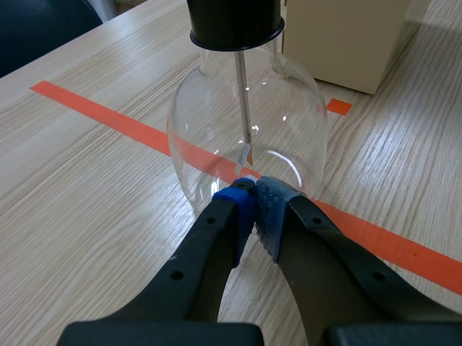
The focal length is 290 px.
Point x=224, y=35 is five inches above the table.
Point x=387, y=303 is four inches above the table.
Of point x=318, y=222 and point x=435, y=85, point x=318, y=222 is higher.
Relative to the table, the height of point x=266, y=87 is four inches.
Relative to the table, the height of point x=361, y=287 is four inches.
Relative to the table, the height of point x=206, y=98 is four inches.
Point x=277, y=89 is four inches above the table.
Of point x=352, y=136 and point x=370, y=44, point x=352, y=136 is lower.
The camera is seven inches above the table.
